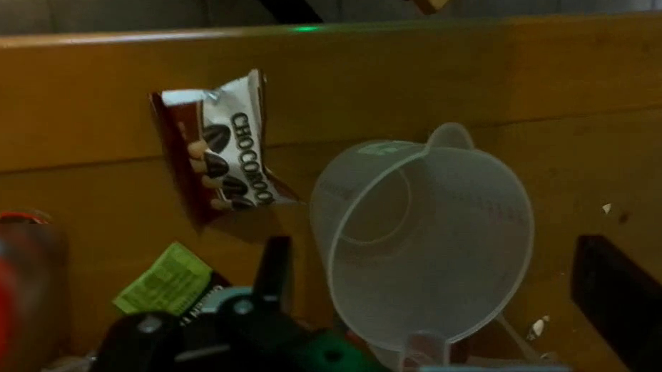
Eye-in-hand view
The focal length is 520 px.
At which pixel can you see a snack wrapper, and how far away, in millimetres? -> column 226, row 149, 357 mm
